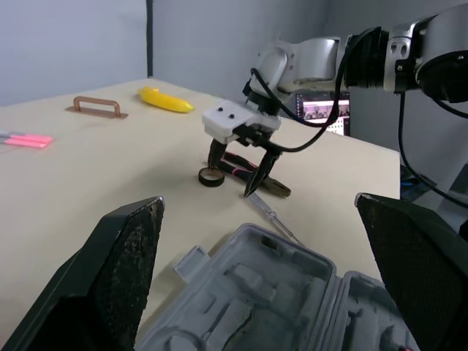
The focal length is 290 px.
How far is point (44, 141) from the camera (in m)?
0.486
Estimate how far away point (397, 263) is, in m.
0.079
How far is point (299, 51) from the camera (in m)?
0.325
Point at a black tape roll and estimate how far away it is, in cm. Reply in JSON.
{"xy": [212, 178], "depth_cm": 45.8}
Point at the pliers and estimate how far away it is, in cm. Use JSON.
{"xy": [276, 186], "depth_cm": 44.9}
